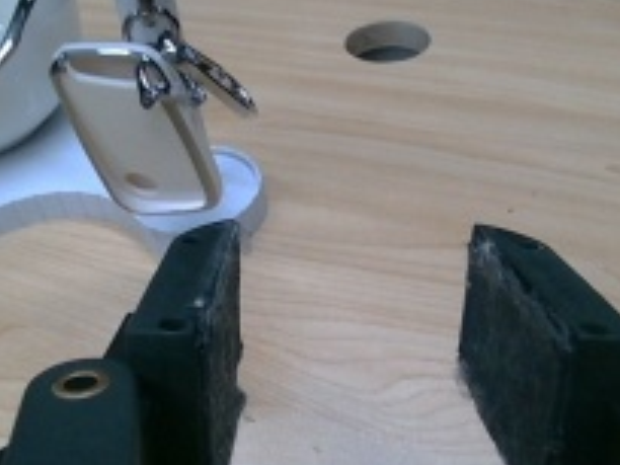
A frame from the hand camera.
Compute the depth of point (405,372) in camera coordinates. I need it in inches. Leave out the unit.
8.9
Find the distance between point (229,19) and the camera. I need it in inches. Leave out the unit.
17.2
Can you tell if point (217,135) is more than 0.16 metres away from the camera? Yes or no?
Yes
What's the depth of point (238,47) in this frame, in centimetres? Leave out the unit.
40.7
